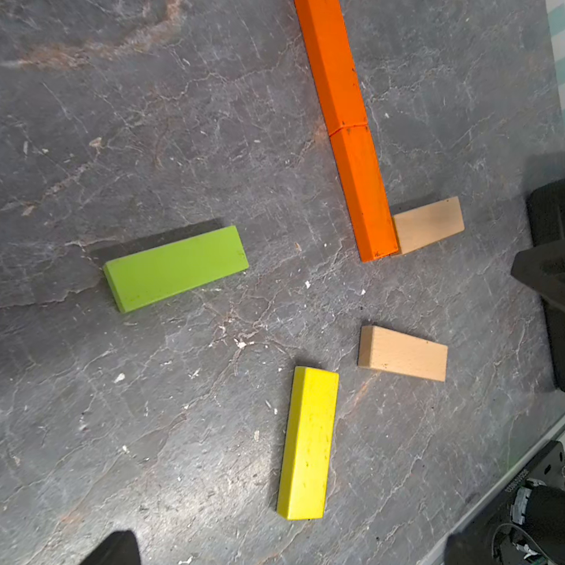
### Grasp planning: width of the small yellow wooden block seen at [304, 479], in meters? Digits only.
0.031

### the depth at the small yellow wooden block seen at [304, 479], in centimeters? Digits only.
24.5

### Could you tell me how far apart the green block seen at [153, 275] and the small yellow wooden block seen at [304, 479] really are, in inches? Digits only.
5.8

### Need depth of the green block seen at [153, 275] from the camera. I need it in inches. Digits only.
7.8

